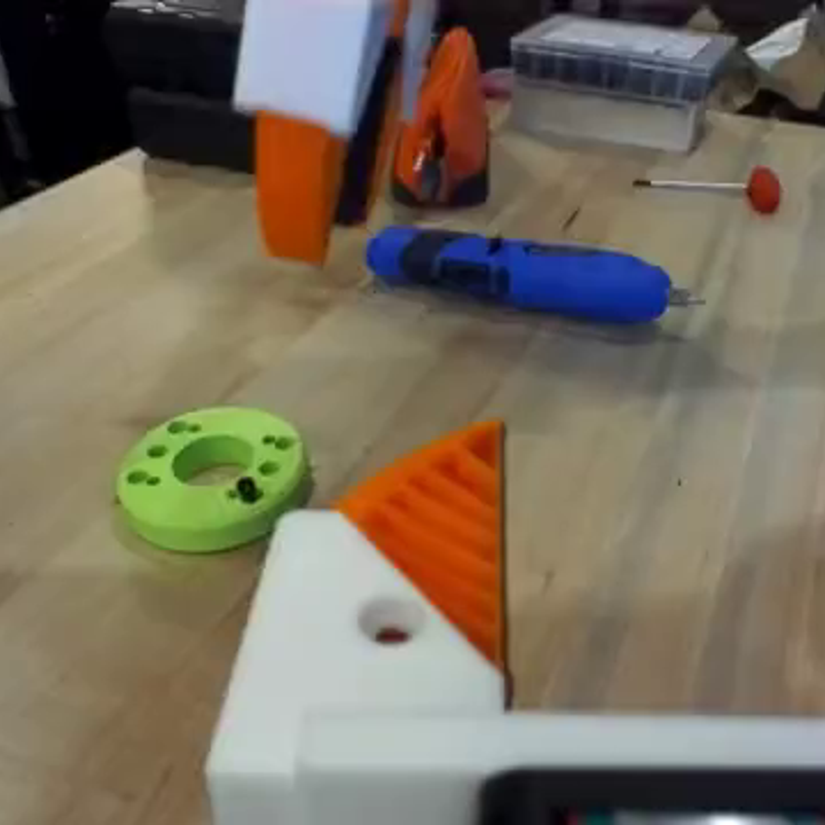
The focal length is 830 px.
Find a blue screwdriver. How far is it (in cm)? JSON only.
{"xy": [599, 285], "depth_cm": 52.5}
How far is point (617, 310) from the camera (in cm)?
53.0
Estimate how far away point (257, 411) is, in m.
0.433
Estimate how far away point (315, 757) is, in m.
0.101
